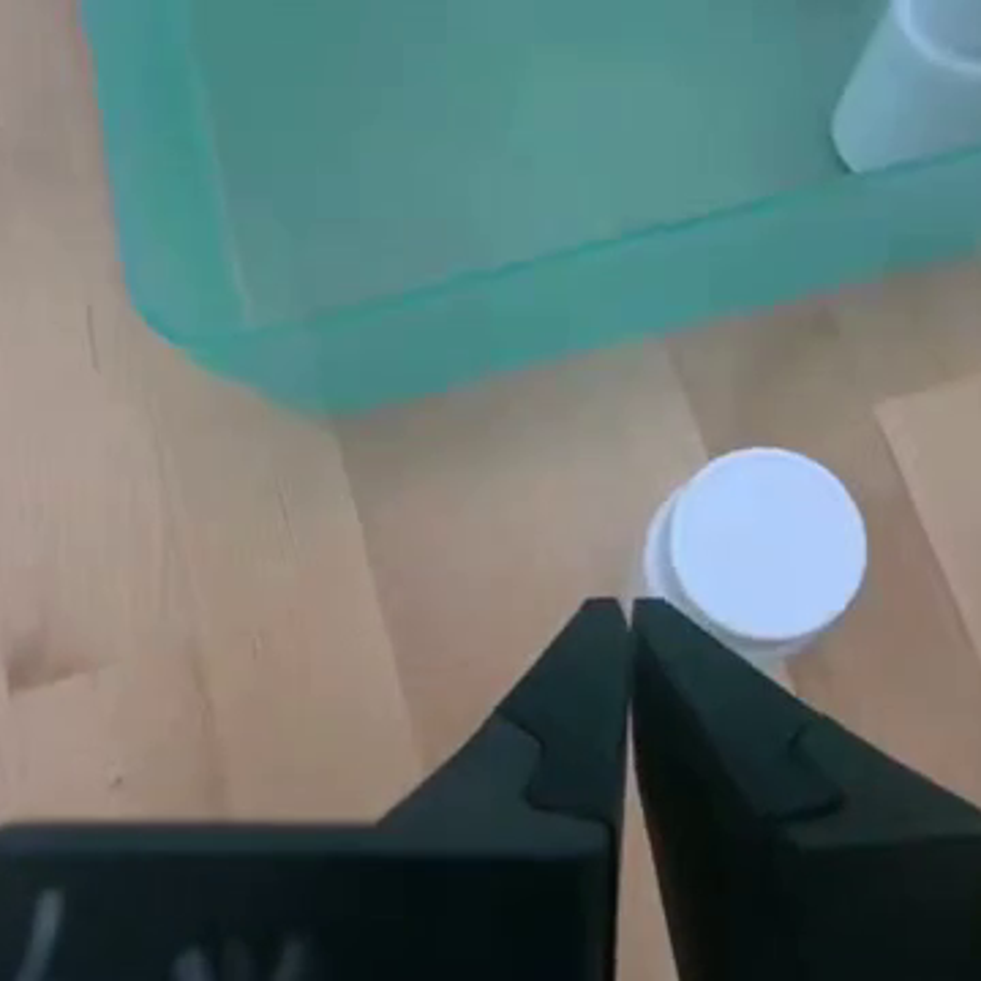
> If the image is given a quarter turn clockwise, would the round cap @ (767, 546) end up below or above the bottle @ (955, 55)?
above
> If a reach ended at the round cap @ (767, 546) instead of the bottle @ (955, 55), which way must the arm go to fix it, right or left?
right
